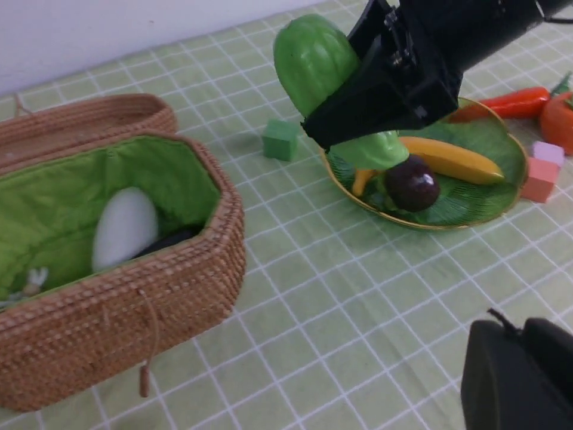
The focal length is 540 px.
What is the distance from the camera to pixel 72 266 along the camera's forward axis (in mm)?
519

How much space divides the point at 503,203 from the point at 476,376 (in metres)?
0.544

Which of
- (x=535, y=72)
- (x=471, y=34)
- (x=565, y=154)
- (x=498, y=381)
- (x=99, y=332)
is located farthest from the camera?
(x=535, y=72)

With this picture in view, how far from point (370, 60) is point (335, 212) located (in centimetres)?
32.4

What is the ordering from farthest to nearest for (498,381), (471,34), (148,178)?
(148,178)
(471,34)
(498,381)

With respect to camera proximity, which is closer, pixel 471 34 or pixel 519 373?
pixel 519 373

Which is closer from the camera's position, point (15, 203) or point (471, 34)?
point (471, 34)

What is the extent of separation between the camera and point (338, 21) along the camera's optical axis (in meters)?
0.905

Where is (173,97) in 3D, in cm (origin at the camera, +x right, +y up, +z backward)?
(-15.4, 16.1, -74.7)

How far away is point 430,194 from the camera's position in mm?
593

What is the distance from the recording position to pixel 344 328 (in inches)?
20.70

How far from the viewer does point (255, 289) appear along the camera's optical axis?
21.65 inches

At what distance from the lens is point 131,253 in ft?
1.630

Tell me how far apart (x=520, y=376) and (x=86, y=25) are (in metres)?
0.773

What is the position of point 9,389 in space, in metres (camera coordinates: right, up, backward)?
(-0.211, -0.133, -0.419)

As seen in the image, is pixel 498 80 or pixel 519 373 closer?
pixel 519 373

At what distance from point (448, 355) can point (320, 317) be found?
128 millimetres

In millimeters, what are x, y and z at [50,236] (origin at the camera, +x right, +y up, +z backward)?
(-225, -20, -524)

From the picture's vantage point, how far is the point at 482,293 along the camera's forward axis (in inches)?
22.34

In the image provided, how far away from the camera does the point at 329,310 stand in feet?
1.765

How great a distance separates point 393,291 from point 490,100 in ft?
1.099

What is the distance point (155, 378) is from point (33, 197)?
0.642 feet

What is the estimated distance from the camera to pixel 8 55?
71.0 cm
